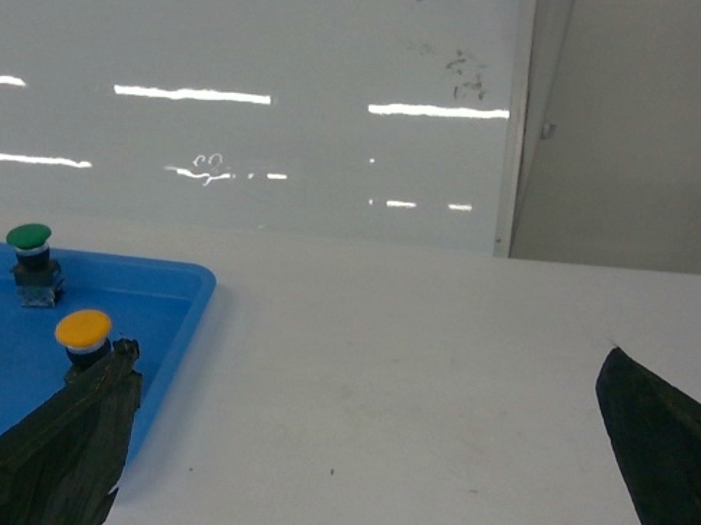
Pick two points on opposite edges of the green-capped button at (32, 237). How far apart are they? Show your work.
Physical size ≈ 3.8 cm
Endpoints: (6, 237), (48, 237)
Size in pixels = 48 - 6 = 42 px
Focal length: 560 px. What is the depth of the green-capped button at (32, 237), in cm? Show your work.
Distance from the camera = focal length × physical size / size in pixels = 560 × 3.8 / 42 = 50.7 cm
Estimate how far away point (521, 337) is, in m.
0.560
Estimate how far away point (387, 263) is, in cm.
65.8
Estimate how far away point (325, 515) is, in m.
0.382
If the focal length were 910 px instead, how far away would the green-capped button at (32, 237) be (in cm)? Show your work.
Distance from the camera = focal length × physical size / size in pixels = 910 × 3.8 / 42 = 82.3 cm
